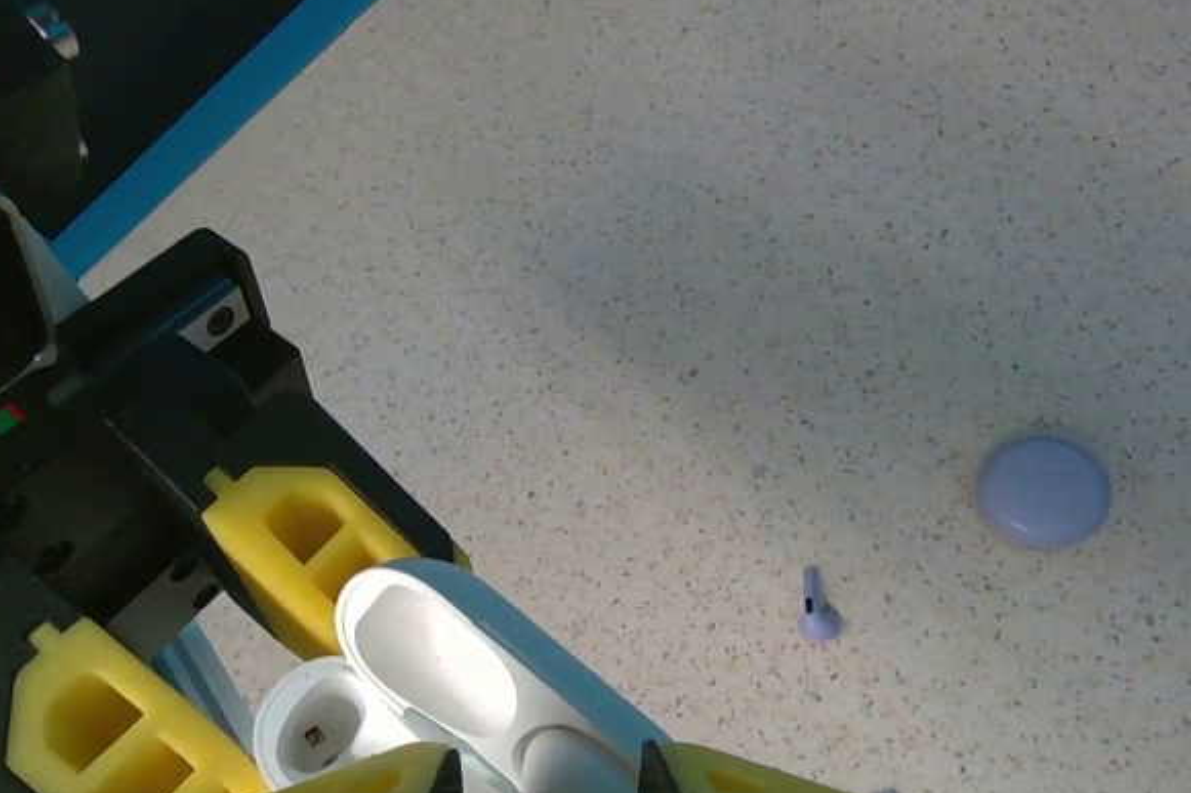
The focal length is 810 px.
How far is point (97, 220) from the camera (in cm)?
61.3
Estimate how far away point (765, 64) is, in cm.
46.5
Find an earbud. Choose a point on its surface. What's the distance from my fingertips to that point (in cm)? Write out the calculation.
Where the fingertips would meet: at (549, 781), depth ~ 9.3 cm
Earbud: at (818, 623), depth ~ 35.1 cm
Forward = object depth - fingertip depth = 35.1 - 9.3 = 25.8 cm
Right of the fingertips ~ 12.2 cm
Down from the fingertips ~ 2.7 cm
Distance = sqrt(forward**2 + right**2 + down**2) = sqrt(25.8**2 + 12.2**2 + 2.7**2) = 28.7 cm
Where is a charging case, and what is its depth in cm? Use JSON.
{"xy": [441, 664], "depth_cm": 11.1}
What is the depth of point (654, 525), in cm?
39.7
